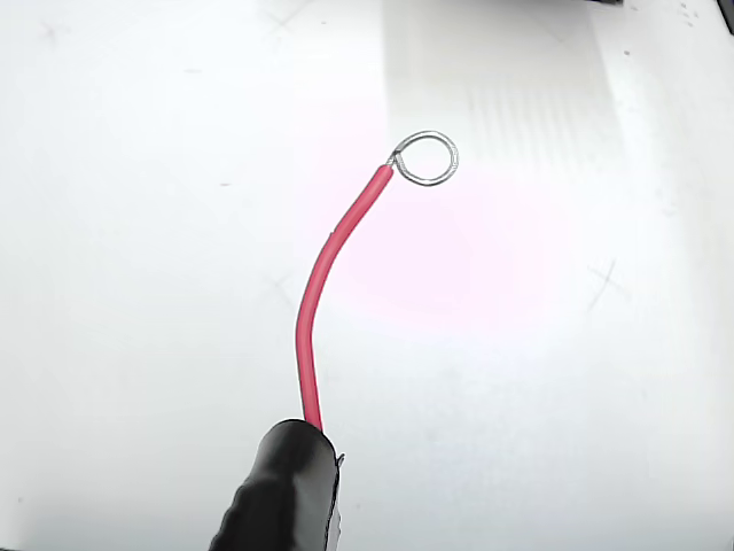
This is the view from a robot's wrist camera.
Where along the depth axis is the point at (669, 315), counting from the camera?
~9.9 in.
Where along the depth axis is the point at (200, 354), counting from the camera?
~9.4 in.
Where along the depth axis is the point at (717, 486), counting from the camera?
~8.9 in.
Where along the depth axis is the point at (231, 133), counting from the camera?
~10.8 in.
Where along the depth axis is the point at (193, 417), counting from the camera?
~9.0 in.
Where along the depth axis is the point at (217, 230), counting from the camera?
~10.1 in.
